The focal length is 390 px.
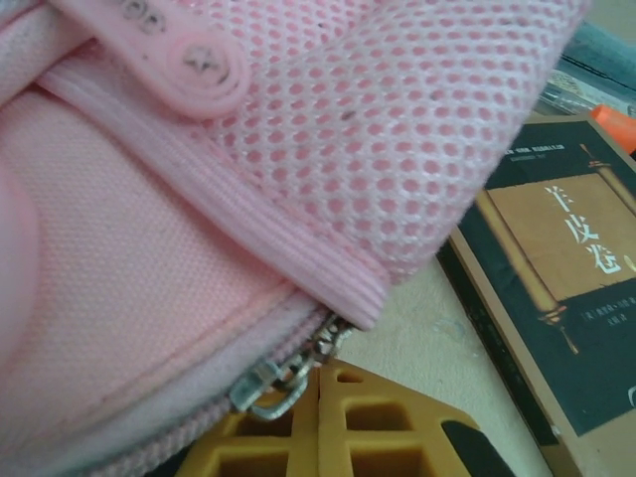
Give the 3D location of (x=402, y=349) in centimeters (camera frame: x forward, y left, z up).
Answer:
(14.5, -3.3, -4.2)

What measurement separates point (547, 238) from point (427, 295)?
2.58 inches

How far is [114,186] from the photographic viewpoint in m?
0.055

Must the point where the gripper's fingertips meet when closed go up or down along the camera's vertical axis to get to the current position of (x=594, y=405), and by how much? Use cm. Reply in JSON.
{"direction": "down", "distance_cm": 2.6}

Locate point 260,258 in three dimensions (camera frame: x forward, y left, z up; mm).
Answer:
(54, 7, -3)

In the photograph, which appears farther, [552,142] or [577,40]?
[577,40]

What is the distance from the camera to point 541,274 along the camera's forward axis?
0.164 meters

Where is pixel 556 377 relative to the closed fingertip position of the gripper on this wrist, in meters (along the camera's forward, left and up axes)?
(0.046, -0.088, -0.017)

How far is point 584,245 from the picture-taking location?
7.02 inches

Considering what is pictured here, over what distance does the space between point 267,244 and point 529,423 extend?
13.8cm

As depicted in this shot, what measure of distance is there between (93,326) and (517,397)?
147 millimetres

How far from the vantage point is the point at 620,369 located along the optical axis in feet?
0.482

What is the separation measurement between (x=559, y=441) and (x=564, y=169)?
140mm

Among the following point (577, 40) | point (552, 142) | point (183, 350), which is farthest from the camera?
point (577, 40)

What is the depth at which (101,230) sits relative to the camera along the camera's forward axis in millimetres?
53

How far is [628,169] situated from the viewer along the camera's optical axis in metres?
0.218

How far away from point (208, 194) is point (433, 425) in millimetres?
51

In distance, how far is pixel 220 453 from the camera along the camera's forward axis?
0.058 meters

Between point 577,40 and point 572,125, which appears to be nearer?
point 572,125

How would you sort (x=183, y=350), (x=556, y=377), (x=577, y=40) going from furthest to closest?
1. (x=577, y=40)
2. (x=556, y=377)
3. (x=183, y=350)

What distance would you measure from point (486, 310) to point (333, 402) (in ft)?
0.340

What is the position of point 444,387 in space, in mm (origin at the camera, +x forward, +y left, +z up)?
(141, -48, -55)

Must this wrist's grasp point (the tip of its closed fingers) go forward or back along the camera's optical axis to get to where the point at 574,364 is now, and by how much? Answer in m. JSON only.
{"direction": "forward", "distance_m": 0.051}

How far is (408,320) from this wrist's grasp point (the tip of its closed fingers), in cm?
6.9

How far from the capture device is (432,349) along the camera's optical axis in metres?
0.148

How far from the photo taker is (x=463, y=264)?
0.524 feet

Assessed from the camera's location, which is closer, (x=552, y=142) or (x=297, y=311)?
(x=297, y=311)
